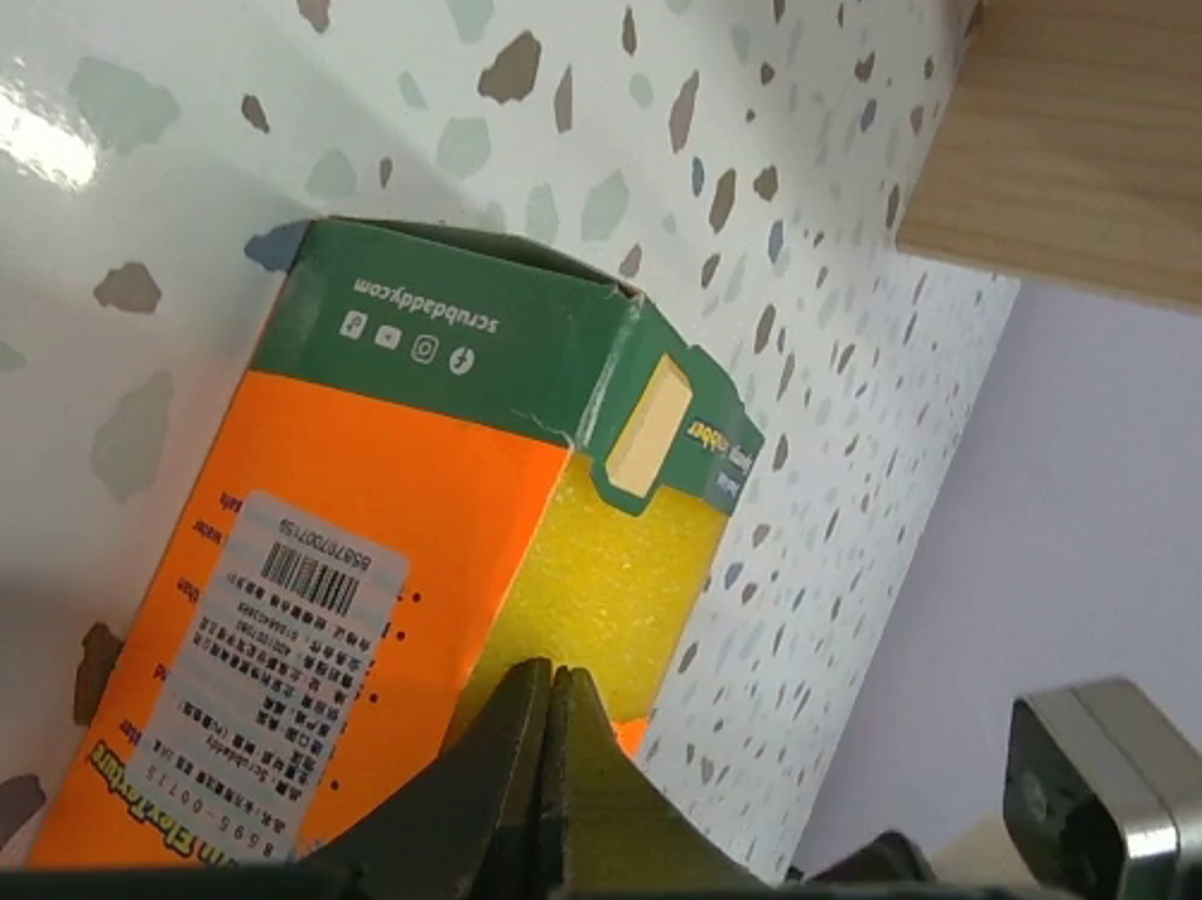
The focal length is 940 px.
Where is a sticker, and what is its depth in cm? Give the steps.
Location: (264, 678)
Opposite edges: (199, 834), (330, 525)
Span in the image = √((330 − 199)² + (834 − 525)²) = 336 px
Physical span ≈ 5.0 cm
Distance = focal length × physical span / span in the image = 940 × 5.0 / 336 = 14.0 cm
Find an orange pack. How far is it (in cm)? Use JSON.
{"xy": [477, 467], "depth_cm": 13.2}
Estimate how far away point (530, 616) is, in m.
0.14
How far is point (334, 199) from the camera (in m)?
0.16
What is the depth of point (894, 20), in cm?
35.0
